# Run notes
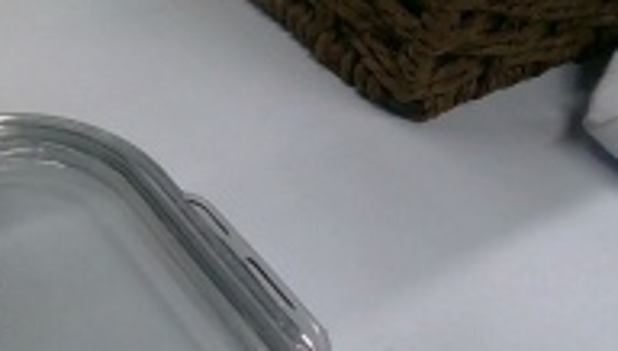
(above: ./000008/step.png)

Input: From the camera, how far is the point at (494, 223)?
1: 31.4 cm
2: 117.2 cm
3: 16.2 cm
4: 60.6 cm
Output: 3
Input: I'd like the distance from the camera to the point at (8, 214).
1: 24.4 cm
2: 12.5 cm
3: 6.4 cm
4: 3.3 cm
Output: 2
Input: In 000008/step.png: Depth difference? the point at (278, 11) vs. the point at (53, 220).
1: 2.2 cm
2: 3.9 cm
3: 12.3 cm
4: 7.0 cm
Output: 4
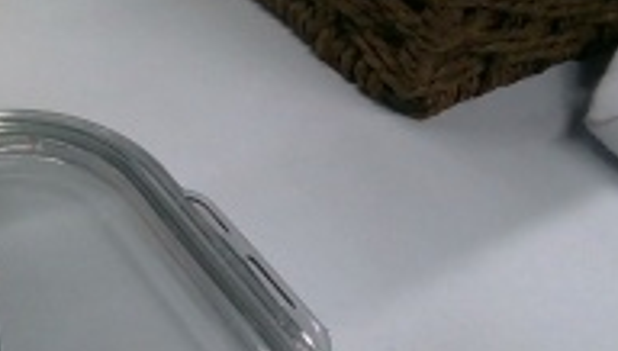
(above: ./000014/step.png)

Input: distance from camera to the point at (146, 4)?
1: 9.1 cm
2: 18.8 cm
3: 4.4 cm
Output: 2
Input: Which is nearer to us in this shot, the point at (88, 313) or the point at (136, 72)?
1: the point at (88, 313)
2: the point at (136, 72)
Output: 1
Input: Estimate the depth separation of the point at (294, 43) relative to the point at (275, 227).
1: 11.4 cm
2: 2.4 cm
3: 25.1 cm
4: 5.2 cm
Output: 4
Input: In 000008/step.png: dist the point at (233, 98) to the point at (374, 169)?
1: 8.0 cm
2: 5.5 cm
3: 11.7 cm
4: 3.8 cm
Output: 4
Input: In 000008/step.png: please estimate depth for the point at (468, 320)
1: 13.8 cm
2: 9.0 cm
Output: 1
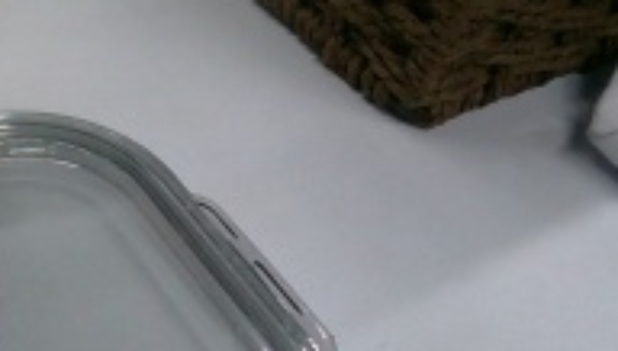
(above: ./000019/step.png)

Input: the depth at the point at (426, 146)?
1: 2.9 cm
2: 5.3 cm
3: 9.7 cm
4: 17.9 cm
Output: 4
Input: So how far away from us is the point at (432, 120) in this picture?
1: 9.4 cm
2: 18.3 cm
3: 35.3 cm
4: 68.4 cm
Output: 2
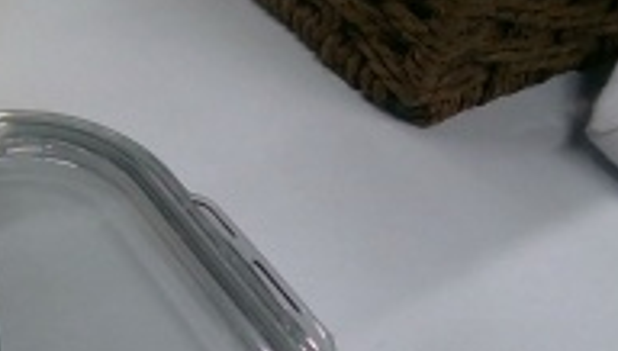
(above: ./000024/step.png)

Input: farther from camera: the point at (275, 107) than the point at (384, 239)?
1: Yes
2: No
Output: 1
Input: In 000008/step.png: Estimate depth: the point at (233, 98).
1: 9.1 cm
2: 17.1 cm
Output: 2
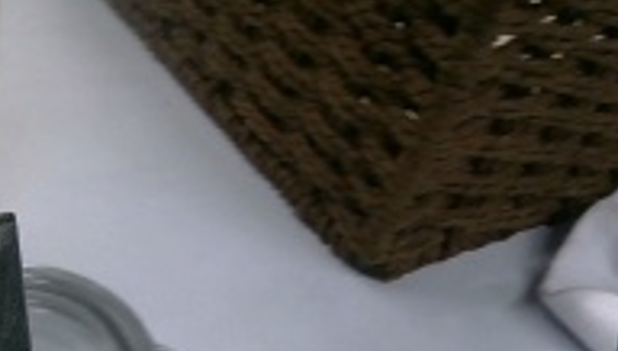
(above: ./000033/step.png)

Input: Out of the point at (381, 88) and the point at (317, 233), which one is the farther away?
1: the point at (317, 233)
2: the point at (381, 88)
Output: 1
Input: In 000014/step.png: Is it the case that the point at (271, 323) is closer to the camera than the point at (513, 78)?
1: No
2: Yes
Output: 2
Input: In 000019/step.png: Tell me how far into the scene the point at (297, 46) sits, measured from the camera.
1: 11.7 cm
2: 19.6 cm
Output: 2
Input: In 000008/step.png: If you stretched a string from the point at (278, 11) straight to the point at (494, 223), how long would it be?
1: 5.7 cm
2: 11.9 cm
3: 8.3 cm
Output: 3
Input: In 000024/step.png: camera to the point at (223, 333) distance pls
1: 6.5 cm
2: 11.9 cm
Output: 2
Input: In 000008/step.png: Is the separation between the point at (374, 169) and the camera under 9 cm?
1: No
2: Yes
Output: 1
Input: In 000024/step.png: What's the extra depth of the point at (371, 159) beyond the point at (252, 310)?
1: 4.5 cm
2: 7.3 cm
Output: 1
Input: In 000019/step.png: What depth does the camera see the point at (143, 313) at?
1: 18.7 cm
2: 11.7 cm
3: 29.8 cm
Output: 2
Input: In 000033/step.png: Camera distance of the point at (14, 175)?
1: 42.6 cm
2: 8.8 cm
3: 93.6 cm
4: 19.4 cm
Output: 4
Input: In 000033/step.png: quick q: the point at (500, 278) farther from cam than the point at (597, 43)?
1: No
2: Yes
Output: 2
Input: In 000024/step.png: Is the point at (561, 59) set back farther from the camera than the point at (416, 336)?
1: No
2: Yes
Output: 2
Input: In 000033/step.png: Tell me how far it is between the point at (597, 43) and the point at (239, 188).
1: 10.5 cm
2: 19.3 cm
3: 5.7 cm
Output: 1
